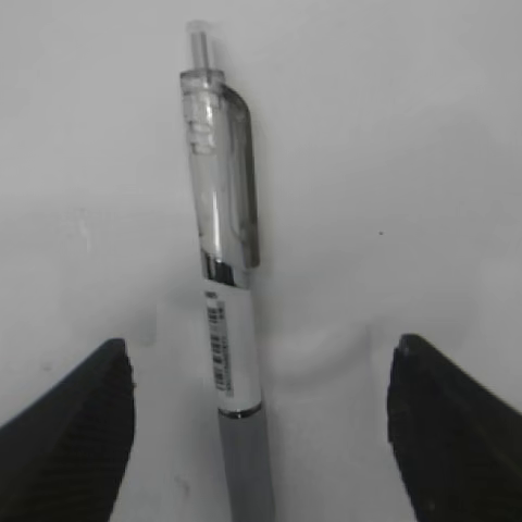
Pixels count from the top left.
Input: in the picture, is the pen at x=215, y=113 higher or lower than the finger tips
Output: The pen at x=215, y=113 is higher in the picture.
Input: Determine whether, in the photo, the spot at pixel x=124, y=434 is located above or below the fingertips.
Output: The spot at pixel x=124, y=434 appears below the fingertips in the photo.
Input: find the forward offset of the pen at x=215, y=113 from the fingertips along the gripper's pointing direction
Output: Close to 0.031 m.
